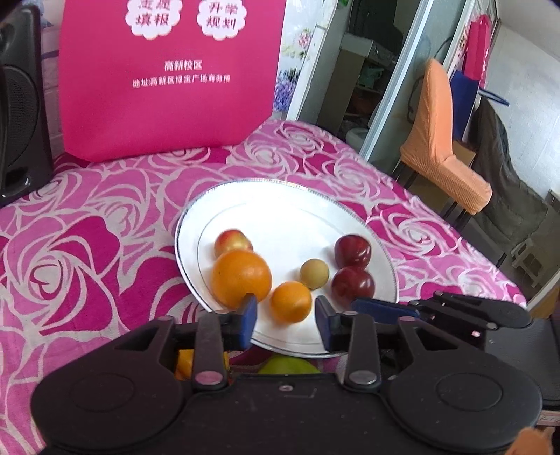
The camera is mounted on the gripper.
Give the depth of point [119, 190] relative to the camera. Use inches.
9 in.
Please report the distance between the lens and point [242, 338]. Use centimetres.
10 cm.
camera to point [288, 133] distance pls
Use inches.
18 in.
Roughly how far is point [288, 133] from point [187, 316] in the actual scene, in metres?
0.39 m.
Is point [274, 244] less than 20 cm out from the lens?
Nope.
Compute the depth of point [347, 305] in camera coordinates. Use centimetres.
21 cm.
